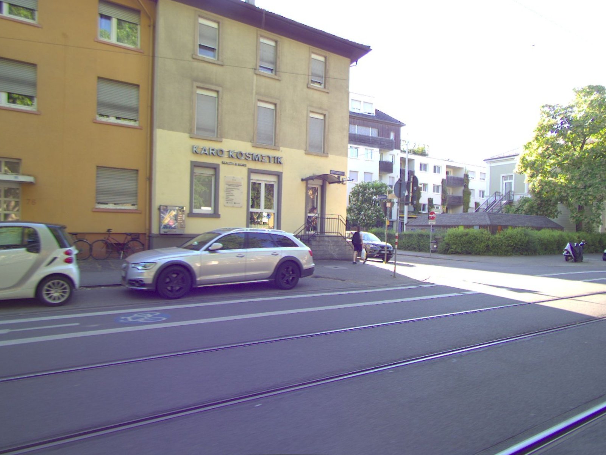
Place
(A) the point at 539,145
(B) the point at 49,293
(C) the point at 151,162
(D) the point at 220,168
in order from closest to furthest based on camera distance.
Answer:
(B) the point at 49,293 < (C) the point at 151,162 < (D) the point at 220,168 < (A) the point at 539,145

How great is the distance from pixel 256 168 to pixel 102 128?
6004 mm

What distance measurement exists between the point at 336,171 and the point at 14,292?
1413 cm

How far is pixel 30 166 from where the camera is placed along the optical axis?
40.2ft

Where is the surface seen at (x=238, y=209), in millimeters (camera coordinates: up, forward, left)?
(733, 15532, 2715)

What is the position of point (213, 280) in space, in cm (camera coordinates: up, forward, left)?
(-118, 852, 207)

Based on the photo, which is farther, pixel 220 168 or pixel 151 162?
pixel 220 168

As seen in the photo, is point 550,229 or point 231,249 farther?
point 550,229

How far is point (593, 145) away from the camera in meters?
31.0

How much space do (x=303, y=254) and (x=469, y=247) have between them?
20.2 metres

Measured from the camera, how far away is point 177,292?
812cm

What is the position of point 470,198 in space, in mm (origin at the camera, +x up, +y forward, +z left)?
(4530, 61410, -26977)

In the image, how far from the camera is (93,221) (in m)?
13.3

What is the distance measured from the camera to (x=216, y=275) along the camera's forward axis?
8.54 meters

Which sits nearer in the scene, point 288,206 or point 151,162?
point 151,162

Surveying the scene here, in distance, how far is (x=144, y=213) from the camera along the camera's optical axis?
1410 cm

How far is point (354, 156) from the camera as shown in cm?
4543

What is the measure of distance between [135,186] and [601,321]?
46.3 ft

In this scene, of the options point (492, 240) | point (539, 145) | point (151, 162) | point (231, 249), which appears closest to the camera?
point (231, 249)

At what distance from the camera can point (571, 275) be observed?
1355cm

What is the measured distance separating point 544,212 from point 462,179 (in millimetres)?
27506

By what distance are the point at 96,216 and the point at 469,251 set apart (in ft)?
76.3

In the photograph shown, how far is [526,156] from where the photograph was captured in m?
34.7
